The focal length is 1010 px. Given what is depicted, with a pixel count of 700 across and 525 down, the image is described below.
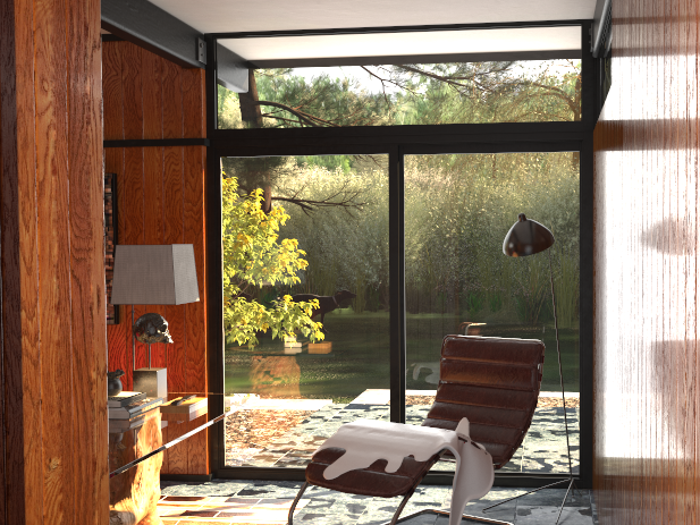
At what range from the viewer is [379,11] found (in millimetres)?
5295

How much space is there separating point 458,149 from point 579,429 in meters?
1.71

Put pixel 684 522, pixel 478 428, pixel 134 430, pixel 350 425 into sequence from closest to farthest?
pixel 684 522, pixel 134 430, pixel 350 425, pixel 478 428

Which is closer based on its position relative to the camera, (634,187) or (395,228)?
(634,187)

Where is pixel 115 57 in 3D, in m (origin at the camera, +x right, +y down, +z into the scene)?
(-1.34, -1.18, 5.89)

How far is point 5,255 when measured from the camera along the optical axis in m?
1.68

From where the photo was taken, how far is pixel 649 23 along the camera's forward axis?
91.7 inches

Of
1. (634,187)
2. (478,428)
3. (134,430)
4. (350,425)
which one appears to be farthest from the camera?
(478,428)

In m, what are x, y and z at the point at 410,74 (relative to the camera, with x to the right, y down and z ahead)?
(0.34, -1.05, 5.64)

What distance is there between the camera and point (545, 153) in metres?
5.54

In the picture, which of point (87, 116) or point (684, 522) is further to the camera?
point (87, 116)

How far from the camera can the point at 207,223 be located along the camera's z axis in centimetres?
586

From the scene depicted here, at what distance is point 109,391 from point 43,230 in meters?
2.74

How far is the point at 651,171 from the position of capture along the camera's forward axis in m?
2.27

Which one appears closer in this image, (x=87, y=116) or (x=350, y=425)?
(x=87, y=116)

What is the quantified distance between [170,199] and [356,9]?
1.54m

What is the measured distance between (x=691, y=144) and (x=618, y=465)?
6.48 ft

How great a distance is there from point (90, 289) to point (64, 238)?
15 cm

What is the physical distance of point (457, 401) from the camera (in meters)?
5.07

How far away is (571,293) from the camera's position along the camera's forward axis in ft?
18.1

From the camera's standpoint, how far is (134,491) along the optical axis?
175 inches

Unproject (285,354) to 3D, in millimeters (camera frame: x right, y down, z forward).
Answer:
(-370, 529, 5812)

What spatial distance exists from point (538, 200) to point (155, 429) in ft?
8.47
